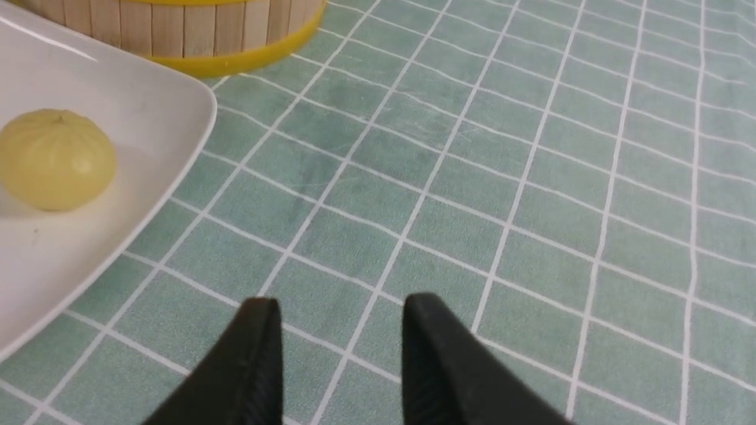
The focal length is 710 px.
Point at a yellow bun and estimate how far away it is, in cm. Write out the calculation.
Pixel: (55, 150)
Edges: (13, 119), (92, 199)
Apparent size = √((92 − 13)² + (199 − 119)²) = 112 px
Physical size ≈ 5.1 cm
Distance = focal length × physical size / apparent size = 710 × 5.1 / 112 = 32.3 cm
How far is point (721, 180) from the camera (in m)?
0.444
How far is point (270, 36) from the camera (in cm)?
45.6
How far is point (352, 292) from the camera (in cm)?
34.2
